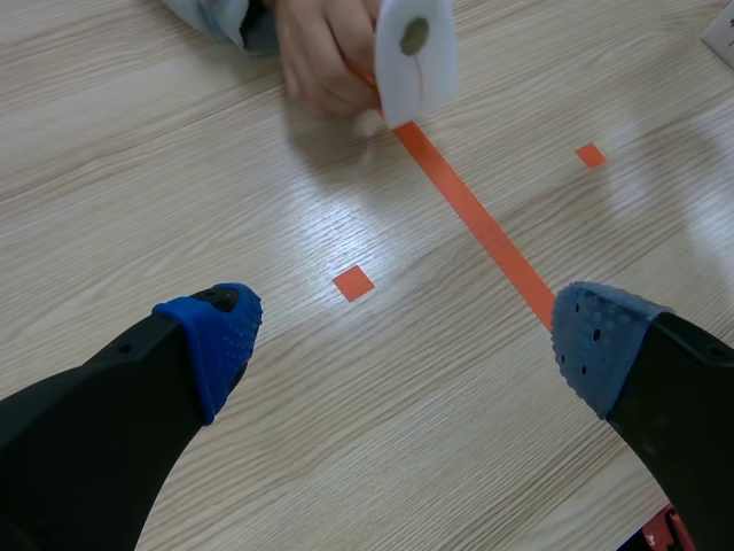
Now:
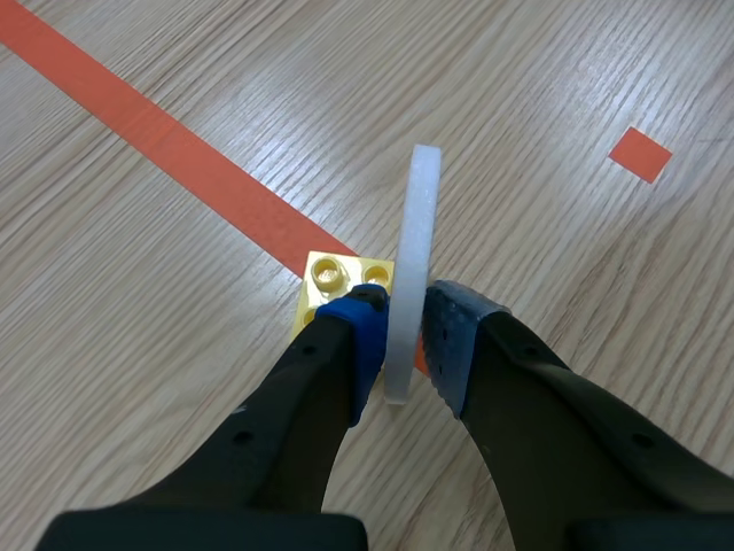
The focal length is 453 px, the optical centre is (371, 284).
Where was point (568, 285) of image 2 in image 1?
[534, 192]
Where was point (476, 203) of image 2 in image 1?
[504, 145]
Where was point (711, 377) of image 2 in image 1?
[587, 252]
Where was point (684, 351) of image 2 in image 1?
[579, 238]
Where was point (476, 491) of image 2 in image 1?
[460, 255]
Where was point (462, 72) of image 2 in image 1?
[519, 86]
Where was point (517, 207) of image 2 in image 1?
[523, 153]
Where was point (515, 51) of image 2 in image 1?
[550, 85]
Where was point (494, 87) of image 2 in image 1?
[533, 98]
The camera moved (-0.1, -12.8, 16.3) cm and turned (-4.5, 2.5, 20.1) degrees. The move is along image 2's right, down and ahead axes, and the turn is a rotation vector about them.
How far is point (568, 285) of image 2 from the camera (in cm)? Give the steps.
In image 1: (534, 192)
Lens distortion: small
Corrected for the turn = (534, 192) rotated by (4.5, -2.5, -20.1) degrees = (468, 108)
Shift in y = 108 - 285 = -177 px
Pixels from centre = 108 - 284 = -176 px
Depth = (focal length * move down - pixels from centre * move ahead) / shift = (453 * (-12.8) - (-176) * 16.3) / (-177) = (-5798.4 - (-2868.8)) / (-177) = -2929.6 / (-177) = 16.6 cm
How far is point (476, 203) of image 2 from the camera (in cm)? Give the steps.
In image 1: (504, 145)
Lens distortion: small
Corrected for the turn = (504, 145) rotated by (4.5, -2.5, -20.1) degrees = (424, 72)
Shift in y = 72 - 203 = -131 px
Pixels from centre = 72 - 284 = -212 px
Depth = (focal length * move down - pixels from centre * move ahead) / shift = (453 * (-12.8) - (-212) * 16.3) / (-131) = (-5798.4 - (-3455.6)) / (-131) = -2342.8 / (-131) = 17.9 cm
